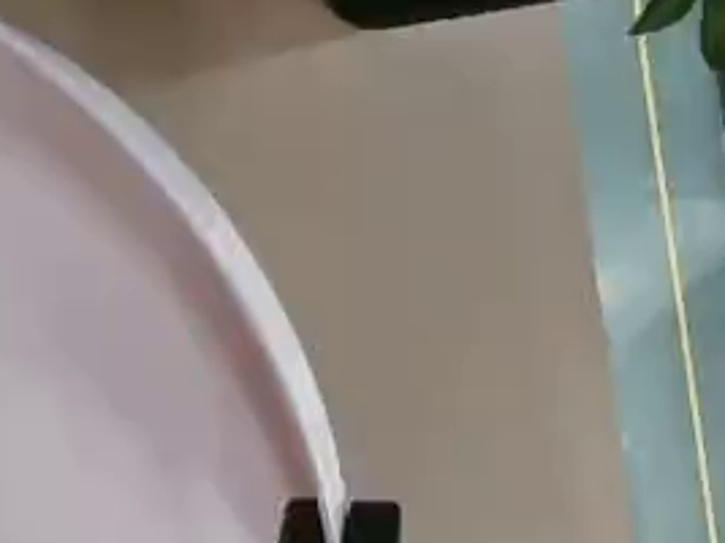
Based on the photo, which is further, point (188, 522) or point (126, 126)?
point (188, 522)

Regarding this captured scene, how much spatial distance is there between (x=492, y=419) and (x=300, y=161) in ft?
0.891

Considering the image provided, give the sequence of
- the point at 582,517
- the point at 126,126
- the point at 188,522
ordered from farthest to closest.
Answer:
the point at 582,517 → the point at 188,522 → the point at 126,126

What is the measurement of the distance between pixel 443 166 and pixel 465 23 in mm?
112

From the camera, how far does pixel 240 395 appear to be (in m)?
0.163

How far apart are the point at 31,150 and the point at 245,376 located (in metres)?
0.047

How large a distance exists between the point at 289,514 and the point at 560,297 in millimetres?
731

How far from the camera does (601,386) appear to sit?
91.9cm

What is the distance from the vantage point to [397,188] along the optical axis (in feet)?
2.204

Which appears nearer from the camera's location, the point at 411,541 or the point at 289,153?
the point at 289,153

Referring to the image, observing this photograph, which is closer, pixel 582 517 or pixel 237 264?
pixel 237 264

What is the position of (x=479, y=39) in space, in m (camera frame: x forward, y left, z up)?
(0.759, -0.086, 0.171)

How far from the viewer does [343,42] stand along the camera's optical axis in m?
0.628

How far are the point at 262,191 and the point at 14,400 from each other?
0.389m

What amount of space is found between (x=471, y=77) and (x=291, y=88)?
8.00 inches

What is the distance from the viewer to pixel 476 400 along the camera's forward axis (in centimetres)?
74.7

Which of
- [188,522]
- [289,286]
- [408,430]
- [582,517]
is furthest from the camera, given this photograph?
[582,517]

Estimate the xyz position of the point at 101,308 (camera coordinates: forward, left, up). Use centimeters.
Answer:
(17.0, 4.1, -0.6)

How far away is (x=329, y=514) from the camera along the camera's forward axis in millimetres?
145

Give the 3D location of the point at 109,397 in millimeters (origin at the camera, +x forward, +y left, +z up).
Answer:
(178, 41, -20)

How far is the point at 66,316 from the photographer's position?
174 mm

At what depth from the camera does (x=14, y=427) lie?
18.8 centimetres

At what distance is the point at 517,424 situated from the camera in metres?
0.794
